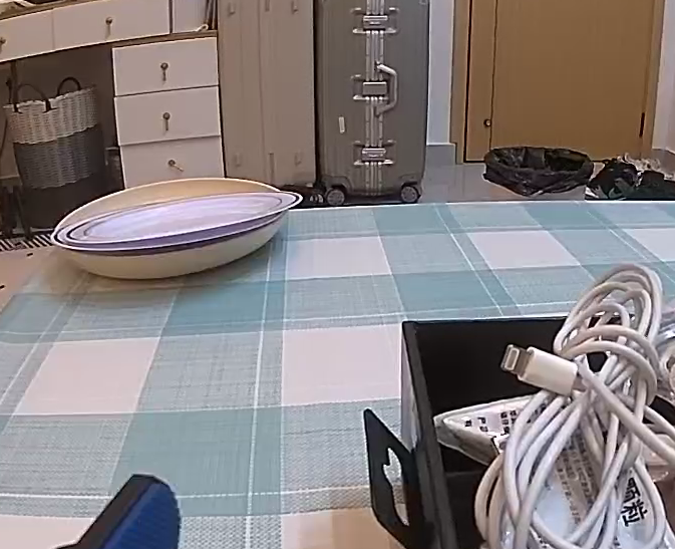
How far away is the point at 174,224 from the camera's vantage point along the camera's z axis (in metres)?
0.512

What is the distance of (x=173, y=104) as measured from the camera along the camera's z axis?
186.1 cm

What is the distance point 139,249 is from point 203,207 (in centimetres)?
14.9

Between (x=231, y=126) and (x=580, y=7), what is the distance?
1.498 m

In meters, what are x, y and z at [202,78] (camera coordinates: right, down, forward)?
(-0.437, -0.607, 1.836)

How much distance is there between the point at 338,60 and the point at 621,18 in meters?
1.328

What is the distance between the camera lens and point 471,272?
0.437 metres

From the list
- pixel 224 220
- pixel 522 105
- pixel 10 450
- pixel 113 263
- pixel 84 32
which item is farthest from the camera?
pixel 522 105

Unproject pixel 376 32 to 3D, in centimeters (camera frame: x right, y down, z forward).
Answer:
(10.1, -73.6, 177.8)

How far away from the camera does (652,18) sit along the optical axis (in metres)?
2.249

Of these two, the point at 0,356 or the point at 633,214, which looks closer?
the point at 0,356

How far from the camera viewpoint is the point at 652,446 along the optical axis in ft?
0.483

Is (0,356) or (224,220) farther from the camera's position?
(224,220)

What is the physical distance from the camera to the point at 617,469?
5.62 inches

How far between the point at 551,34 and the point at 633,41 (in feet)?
1.290

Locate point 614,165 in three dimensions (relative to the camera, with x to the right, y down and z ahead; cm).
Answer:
(96.8, -39.9, 200.3)

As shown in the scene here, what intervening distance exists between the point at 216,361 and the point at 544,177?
3.532 ft

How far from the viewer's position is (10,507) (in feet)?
0.751

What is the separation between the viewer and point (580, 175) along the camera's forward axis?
4.118 feet

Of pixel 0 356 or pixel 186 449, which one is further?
pixel 0 356

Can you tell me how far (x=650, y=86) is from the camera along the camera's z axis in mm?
2380

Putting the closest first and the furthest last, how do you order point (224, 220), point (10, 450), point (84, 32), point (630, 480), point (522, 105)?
point (630, 480), point (10, 450), point (224, 220), point (84, 32), point (522, 105)

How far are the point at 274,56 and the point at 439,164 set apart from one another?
89.9 cm
